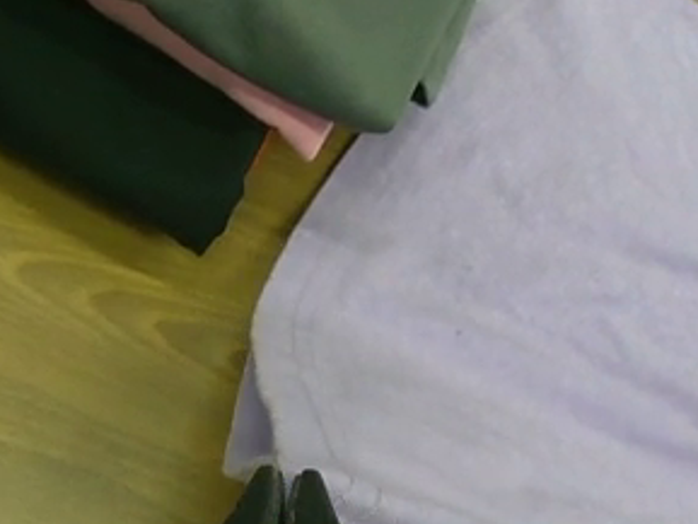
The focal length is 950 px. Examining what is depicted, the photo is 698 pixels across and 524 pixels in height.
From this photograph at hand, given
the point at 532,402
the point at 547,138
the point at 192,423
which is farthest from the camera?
the point at 547,138

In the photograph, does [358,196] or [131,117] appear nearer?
[131,117]

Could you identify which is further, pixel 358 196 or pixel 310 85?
pixel 358 196

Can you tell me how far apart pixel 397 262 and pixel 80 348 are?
0.12 meters

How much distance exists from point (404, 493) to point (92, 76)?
0.17 metres

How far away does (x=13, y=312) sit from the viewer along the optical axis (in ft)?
1.01

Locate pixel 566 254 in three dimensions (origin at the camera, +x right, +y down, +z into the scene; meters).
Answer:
(0.090, -0.002, 0.396)

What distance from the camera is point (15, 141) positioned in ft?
1.00

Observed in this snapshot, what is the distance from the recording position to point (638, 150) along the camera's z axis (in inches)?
17.22

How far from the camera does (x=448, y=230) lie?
0.38 metres

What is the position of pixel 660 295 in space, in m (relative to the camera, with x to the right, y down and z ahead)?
(0.131, 0.015, 0.403)

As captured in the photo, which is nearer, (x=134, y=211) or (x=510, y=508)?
(x=134, y=211)

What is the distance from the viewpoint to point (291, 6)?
0.28 meters

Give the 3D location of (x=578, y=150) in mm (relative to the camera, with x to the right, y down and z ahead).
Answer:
(100, -48, 424)

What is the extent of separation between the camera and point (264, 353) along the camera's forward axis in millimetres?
325

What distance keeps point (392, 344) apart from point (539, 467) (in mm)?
71

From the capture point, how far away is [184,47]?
11.88 inches

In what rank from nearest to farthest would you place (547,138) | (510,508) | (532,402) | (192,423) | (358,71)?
(358,71), (192,423), (510,508), (532,402), (547,138)

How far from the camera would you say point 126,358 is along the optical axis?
12.36 inches

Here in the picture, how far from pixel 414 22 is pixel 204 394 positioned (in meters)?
0.14

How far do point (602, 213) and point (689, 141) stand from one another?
7.2cm

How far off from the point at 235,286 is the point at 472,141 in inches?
5.01

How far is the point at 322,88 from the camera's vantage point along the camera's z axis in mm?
289
